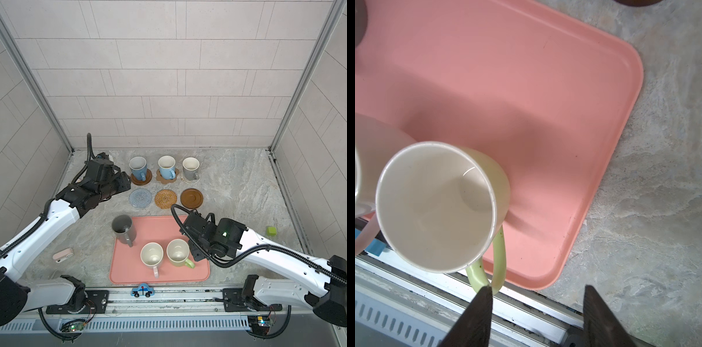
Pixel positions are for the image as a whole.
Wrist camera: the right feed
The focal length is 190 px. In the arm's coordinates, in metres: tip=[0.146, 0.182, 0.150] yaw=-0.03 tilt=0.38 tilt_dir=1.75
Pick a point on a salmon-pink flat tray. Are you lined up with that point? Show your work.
Salmon-pink flat tray: at (536, 89)
Where the gripper would land: (540, 220)
Offset right in the image: about -0.004 m
Offset up in the image: about 0.137 m
Image right, in the arm's axes = (cos(yaw), sin(yaw)) = (cos(-0.03), sin(-0.03)) = (1.000, -0.030)
Image up, in the arm's axes = (-sin(yaw), cos(yaw)) = (0.030, 1.000)
Move = offset right * image right + offset up * image up = -0.004 * (1.000, -0.030) + 0.137 * (0.030, 1.000) = (0.000, 0.137) m
New position = tip + move = (0.146, 0.182) + (0.000, 0.137) = (0.146, 0.319) m
Length of the move = sqrt(0.000^2 + 0.137^2) = 0.137 m
Lined up (within 0.02 m)? 0.137 >= 0.02, so no
